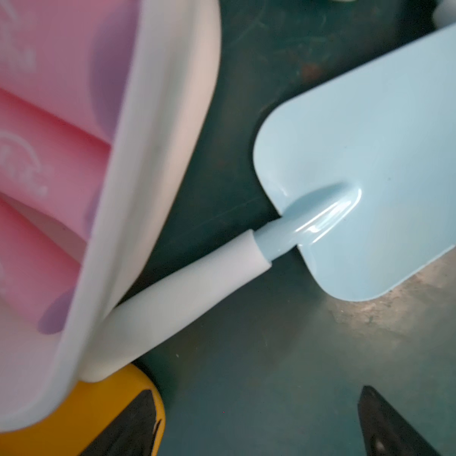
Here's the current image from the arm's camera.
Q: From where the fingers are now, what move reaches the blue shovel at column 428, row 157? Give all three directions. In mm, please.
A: It's 58 mm to the right, 73 mm up and 26 mm forward.
